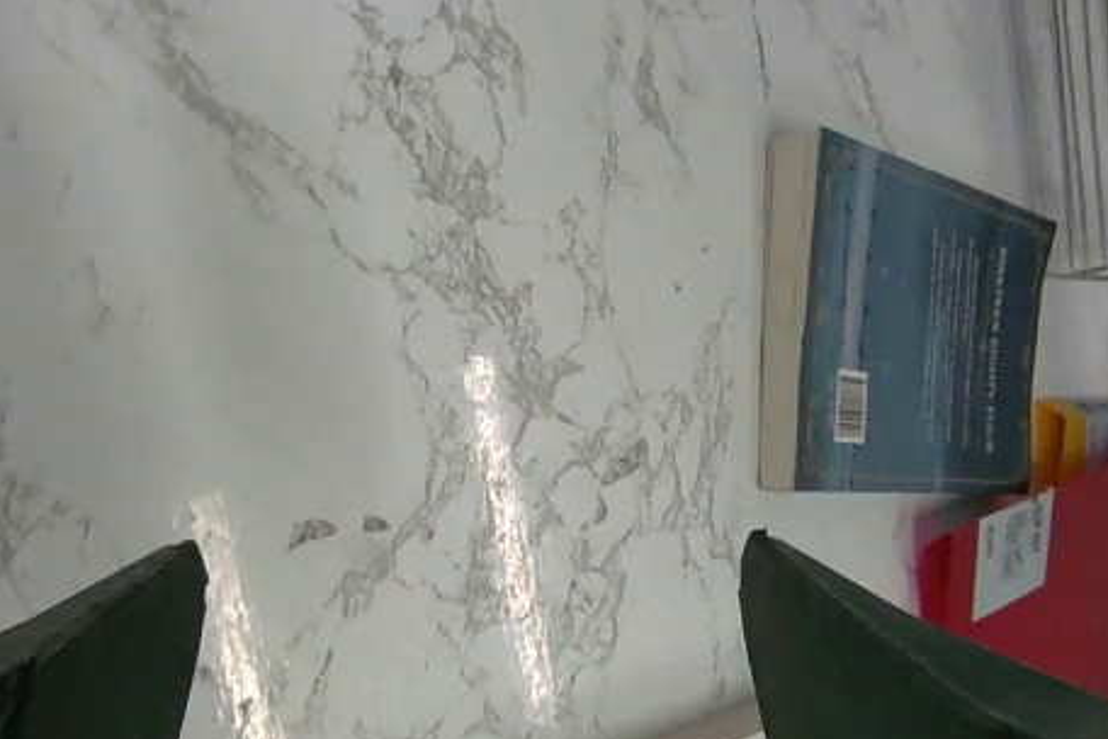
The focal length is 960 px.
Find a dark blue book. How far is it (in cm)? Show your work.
Location: (905, 273)
Edges: (901, 488), (912, 163)
Size in the image = sqrt((912 - 901)**2 + (488 - 163)**2) = 325 px
Real size ~ 14.3 cm
Distance from the camera = focal length * real size / size in the image = 960 * 14.3 / 325 = 42.2 cm
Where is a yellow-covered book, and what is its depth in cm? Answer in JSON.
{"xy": [1077, 431], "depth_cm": 54.0}
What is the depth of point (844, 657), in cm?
10.6
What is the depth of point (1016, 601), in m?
0.490
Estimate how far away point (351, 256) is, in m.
0.279
